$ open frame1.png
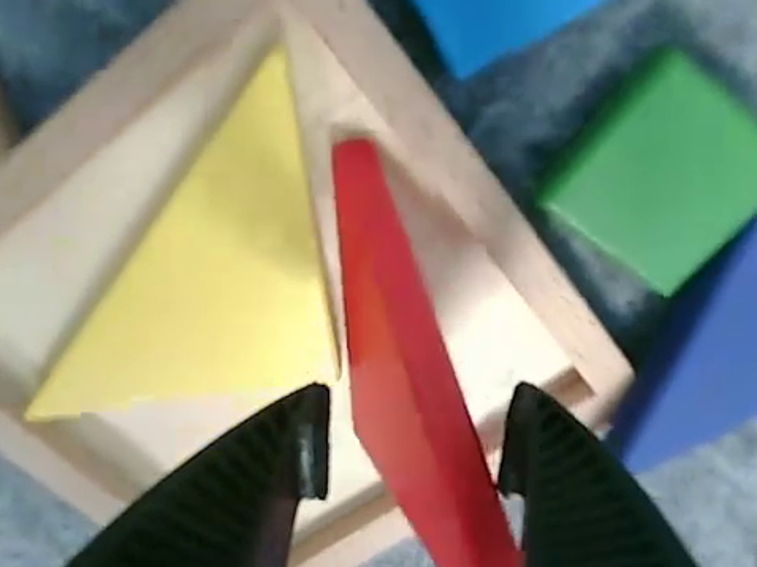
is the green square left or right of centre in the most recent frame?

right

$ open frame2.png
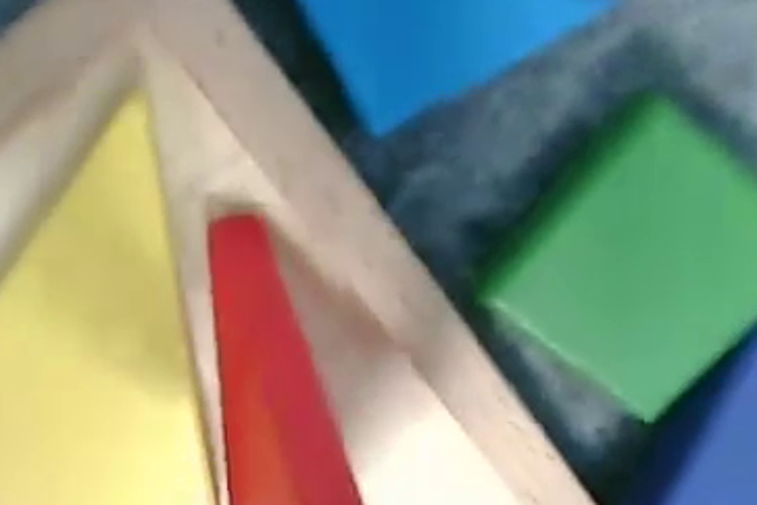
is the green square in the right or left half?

right

